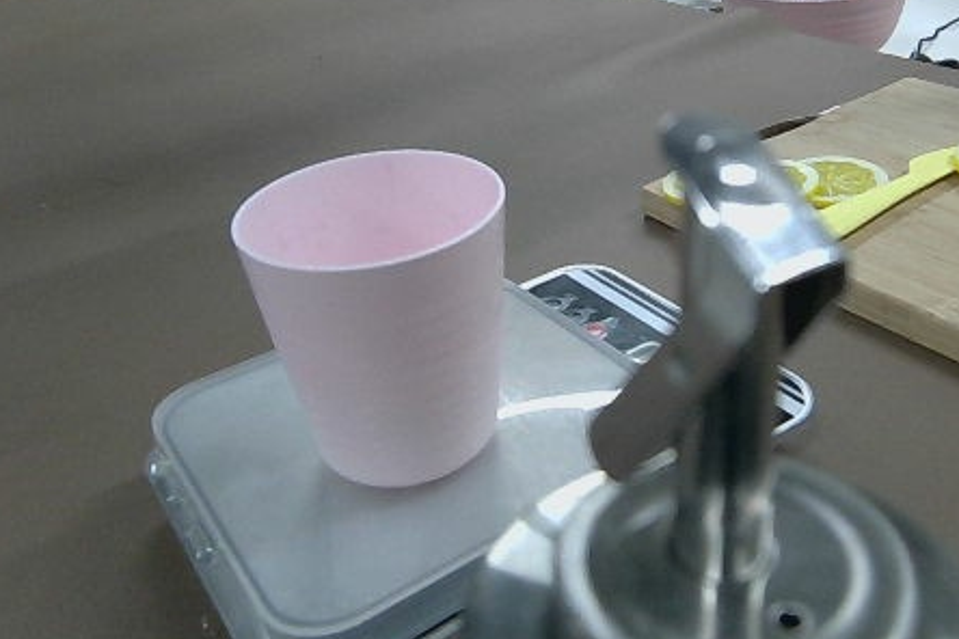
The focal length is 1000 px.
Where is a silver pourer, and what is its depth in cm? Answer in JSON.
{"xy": [720, 586], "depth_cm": 15.7}
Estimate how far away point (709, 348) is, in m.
0.13
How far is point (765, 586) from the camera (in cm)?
16.0
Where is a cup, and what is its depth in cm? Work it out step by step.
Pixel: (404, 225)
Edges: (345, 156), (467, 461)
Apparent span = √((467 - 345)² + (461 - 156)²) = 328 px
Physical span ≈ 10.2 cm
Depth = focal length · physical span / apparent span = 1000 · 10.2 / 328 = 31.1 cm
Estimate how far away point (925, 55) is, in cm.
105.4
